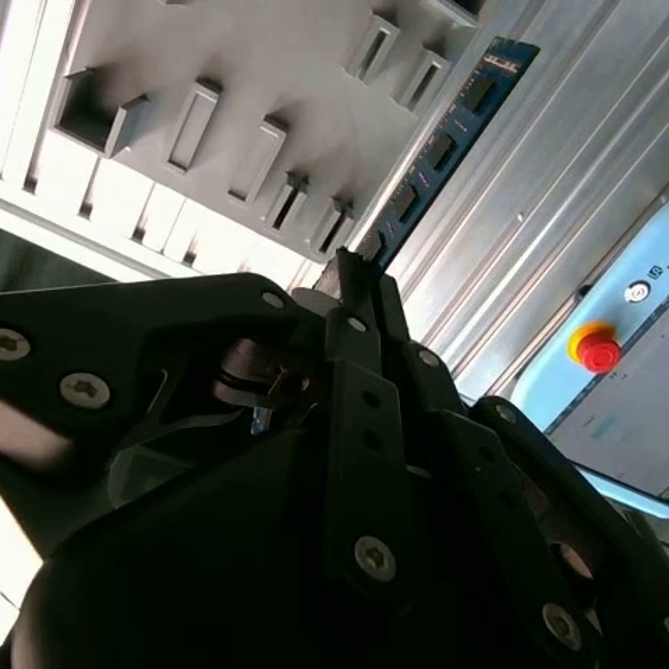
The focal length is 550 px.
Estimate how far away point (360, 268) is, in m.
0.16
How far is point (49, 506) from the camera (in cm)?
7.1
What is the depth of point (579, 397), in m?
0.45
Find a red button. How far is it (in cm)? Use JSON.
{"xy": [598, 351], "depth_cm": 39.6}
